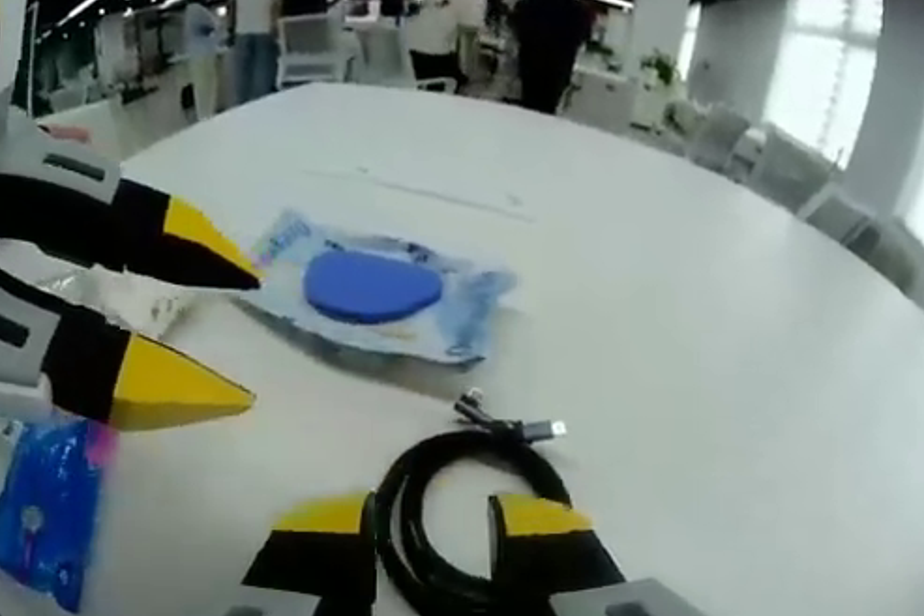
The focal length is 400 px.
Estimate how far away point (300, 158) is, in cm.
51.4
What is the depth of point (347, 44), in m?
2.293
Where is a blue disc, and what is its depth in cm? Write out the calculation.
Pixel: (355, 287)
Endpoints: (304, 287), (441, 287)
Size in pixels = 441 - 304 = 137 px
Physical size: about 10.2 cm
Distance from the camera = focal length * physical size / size in pixels = 400 * 10.2 / 137 = 29.8 cm
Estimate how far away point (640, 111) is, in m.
2.359
